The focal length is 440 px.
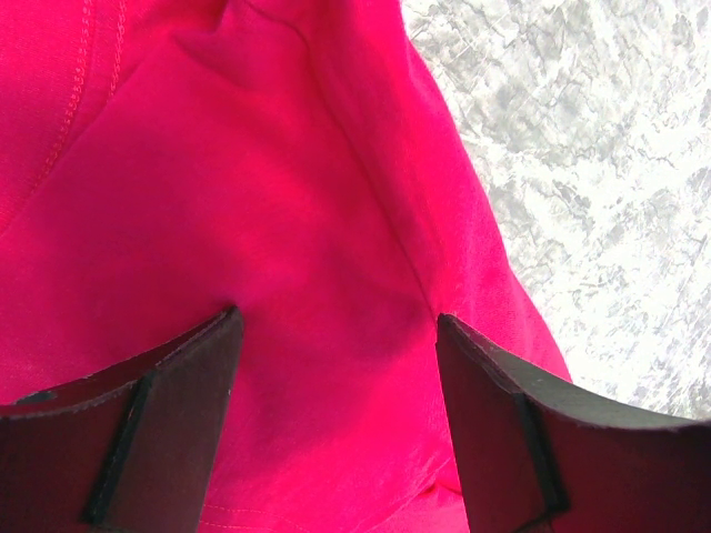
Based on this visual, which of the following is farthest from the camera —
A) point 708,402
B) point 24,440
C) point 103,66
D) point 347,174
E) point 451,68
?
point 708,402

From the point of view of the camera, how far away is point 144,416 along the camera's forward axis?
84 millimetres

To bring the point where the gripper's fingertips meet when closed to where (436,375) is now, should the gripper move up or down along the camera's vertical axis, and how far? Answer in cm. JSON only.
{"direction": "down", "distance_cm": 2.6}

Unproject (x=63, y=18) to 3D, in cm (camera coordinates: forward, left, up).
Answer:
(10.7, 7.2, 6.2)

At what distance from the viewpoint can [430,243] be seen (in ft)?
0.516

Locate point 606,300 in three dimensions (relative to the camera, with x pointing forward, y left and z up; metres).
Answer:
(0.273, -0.160, -0.020)

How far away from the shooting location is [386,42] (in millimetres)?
132

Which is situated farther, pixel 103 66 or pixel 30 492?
pixel 103 66

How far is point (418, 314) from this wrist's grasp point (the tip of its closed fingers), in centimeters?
3.6

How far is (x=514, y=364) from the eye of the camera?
0.097m

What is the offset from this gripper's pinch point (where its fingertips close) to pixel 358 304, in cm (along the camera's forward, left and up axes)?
(1.2, -0.8, 0.5)

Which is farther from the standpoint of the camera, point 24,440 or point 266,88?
point 266,88

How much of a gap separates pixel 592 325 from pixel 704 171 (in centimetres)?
13.1

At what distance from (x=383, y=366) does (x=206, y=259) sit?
0.257ft

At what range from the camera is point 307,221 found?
0.148 metres

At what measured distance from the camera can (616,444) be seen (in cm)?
4.7

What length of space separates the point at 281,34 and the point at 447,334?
104 mm

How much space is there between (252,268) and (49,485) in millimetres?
89

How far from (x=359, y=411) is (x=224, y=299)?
0.233 feet

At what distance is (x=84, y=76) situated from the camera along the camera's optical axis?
0.113 m

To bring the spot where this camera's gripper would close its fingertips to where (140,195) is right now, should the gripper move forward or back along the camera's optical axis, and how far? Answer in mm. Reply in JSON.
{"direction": "back", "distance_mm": 24}

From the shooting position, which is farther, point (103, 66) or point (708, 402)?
point (708, 402)

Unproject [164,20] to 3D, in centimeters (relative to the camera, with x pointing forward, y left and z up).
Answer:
(11.7, 5.2, 6.8)

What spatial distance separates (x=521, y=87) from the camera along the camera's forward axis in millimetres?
189

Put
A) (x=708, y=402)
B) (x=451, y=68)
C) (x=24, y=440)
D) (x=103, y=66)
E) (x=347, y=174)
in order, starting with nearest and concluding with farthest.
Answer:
(x=24, y=440) → (x=103, y=66) → (x=347, y=174) → (x=451, y=68) → (x=708, y=402)

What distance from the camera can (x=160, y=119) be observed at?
12.2 centimetres

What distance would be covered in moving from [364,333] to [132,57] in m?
0.114
